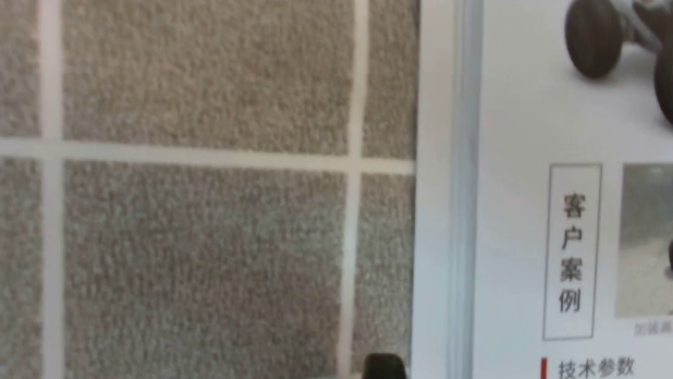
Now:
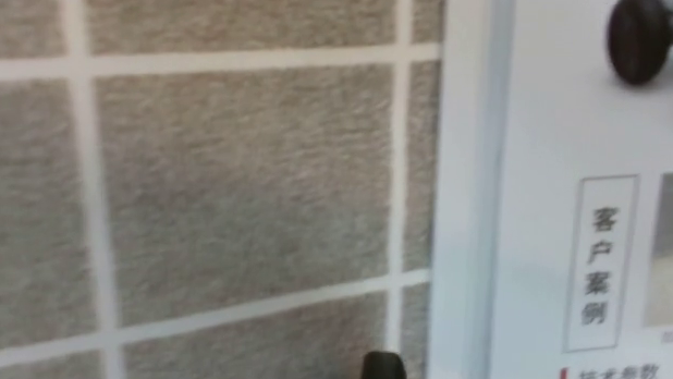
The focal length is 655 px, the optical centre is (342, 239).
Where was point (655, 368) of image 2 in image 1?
[630, 362]
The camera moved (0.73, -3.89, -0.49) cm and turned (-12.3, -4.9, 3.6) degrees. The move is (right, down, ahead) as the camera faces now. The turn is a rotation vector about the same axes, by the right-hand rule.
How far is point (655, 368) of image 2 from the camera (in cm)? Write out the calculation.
Same point in image 1: (630, 362)
Lens distortion: small
Without the rotation = (630, 362) rotated by (12.3, 4.9, -3.6) degrees = (698, 202)
Parallax in y = 202 - 368 = -166 px
Pixels from centre = 202 - 239 = -37 px
Depth = (focal length * move down - pixels from centre * move ahead) / parallax = (655 * (-3.89) - (-37) * (-0.49)) / (-166) = (-2547.95 - 18.13) / (-166) = -2566.08 / (-166) = 15.5 cm
